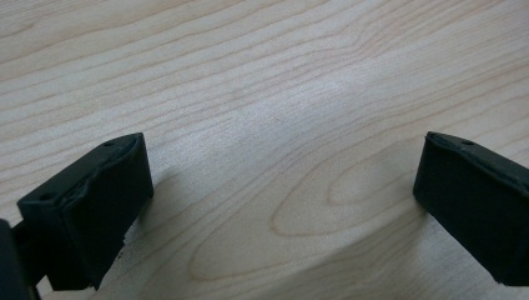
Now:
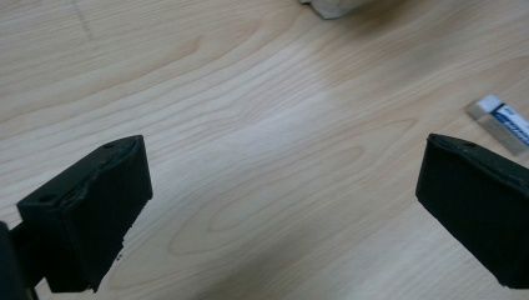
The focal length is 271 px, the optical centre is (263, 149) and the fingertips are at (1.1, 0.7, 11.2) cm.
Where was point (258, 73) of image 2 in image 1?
out of view
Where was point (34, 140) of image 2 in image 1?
[82, 71]
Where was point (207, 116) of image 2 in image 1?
[310, 45]
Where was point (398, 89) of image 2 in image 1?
out of view
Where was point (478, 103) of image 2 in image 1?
out of view
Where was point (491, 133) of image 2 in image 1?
out of view
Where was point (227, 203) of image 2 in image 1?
[352, 163]
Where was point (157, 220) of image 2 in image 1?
[251, 184]
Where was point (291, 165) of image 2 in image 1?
[439, 114]
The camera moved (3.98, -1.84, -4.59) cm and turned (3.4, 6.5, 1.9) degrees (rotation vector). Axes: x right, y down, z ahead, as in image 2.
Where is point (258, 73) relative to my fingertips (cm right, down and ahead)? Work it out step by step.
Match in image 1: out of view, so can't triangulate
Estimated depth ≈ 18.7 cm
Right of the camera = (x − centre x) × depth ÷ focal length = (258 − 263) × 18.7 ÷ 271 = -0.3 cm
Down from the camera = (y − centre y) × depth ÷ focal length = (73 − 149) × 18.7 ÷ 271 = -5.2 cm
Offset = (right, down, depth) − fingertips = (-0.3, -5.2, 18.7) − (1.1, 0.7, 11.2) = (-1.4, -5.9, 7.5) cm
If I closed now, would that point be between the fingertips? no
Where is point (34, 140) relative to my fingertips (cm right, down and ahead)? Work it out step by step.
Match in image 1: (82, 71)
Lens distortion: small
With the camera's turn undone = (82, 71) rotated by (-3.4, -6.5, -1.9) degrees = (35, 89)
Disparity in y = 89 − 140 = -51 px
Pixels from centre = 89 − 149 = -60 px
Depth = (focal length × move down − pixels from centre × move ahead) ÷ disparity = (271 × (-1.84) − (-60) × (-4.59)) ÷ (-51) = (-498.64 − 275.4) ÷ (-51) = -774.04 ÷ (-51) = 15.2 cm
Right of the camera ≈ -13.0 cm
Down from the camera ≈ -0.5 cm
Offset = (right, down, depth) − fingertips = (-13.0, -0.5, 15.2) − (1.1, 0.7, 11.2) = (-14.1, -1.2, 4.0) cm
If I closed now, would that point be between the fingertips? no
